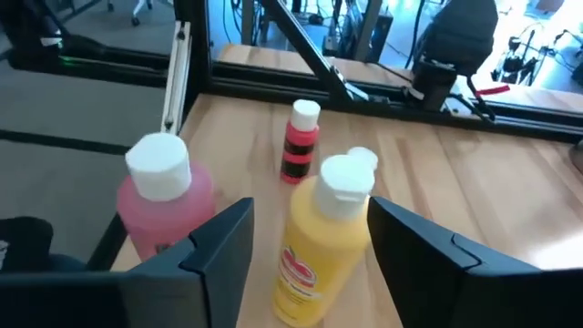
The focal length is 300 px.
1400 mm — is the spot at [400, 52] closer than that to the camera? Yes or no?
no

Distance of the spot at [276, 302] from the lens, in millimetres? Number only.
237

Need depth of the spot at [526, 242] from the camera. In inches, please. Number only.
13.0

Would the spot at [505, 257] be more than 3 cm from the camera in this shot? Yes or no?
yes

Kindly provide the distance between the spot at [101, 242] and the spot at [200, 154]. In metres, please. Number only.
0.141

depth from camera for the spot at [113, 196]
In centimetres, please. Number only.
127.7

